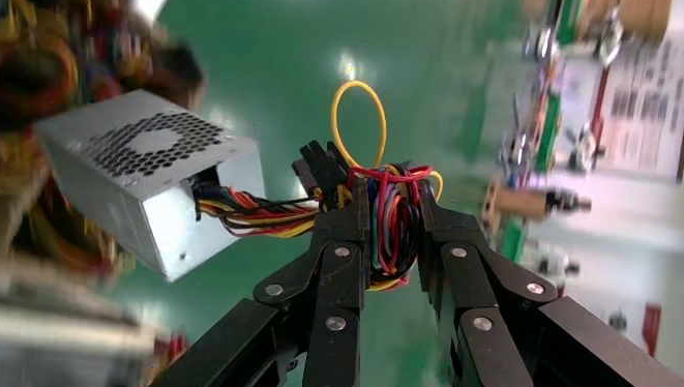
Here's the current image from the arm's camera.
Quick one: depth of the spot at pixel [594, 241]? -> Approx. 450 cm.
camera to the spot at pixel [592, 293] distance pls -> Approx. 450 cm.
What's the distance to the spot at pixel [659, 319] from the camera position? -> Approx. 422 cm.
